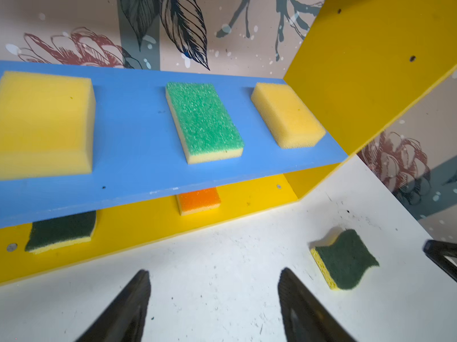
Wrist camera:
**How far am I from the orange-topped sponge at x=204, y=200, measured at the fingertips? (Unit: cm)**
22.9 cm.

**Going 7 cm along the direction the fingers point: short of the wavy dark green sponge at x=55, y=233 still? Answer yes or no.**
Yes.

**How far should the end effector advance along its axis to be level with the wavy dark-green-on-yellow sponge at x=344, y=259? (Unit: cm)**
16.9 cm.

**In order to align with the wavy dark green sponge at x=55, y=233, should the arm translate left or right?**
Left.

**How far is the wavy dark-green-on-yellow sponge at x=344, y=259 laterally from where the fingertips are? (Unit: cm)**
23.1 cm right.

